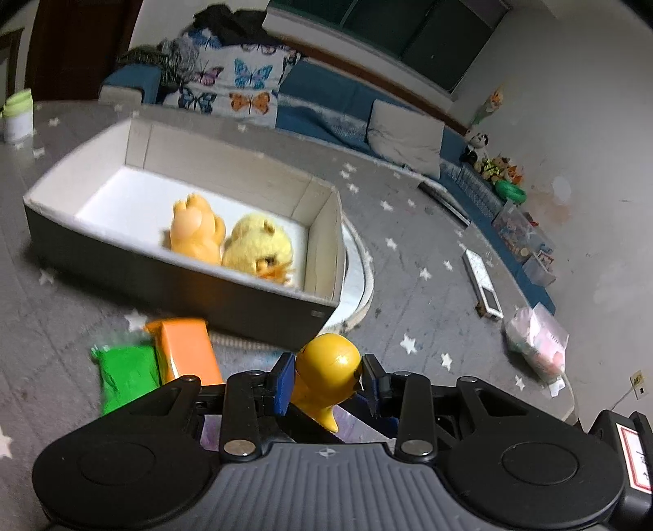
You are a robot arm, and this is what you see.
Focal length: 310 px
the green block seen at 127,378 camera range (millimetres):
162
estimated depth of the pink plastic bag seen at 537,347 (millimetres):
382
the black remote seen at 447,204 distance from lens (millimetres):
704
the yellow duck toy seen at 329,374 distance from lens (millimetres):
147
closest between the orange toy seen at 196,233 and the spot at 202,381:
spot at 202,381
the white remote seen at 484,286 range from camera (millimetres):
498
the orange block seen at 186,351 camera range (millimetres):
191
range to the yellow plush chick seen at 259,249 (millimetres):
254
